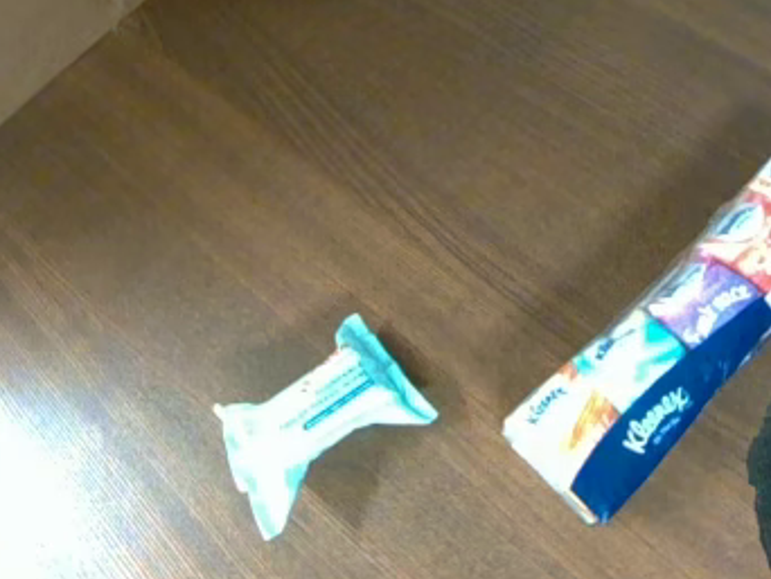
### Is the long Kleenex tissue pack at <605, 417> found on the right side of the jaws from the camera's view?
yes

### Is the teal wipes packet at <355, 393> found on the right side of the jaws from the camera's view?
no

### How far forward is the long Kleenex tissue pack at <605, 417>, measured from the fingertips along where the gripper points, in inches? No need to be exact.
roughly 9 inches

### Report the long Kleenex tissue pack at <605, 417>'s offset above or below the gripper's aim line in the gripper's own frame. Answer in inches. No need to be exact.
9 inches down

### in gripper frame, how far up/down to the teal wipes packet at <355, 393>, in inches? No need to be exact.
9 inches down

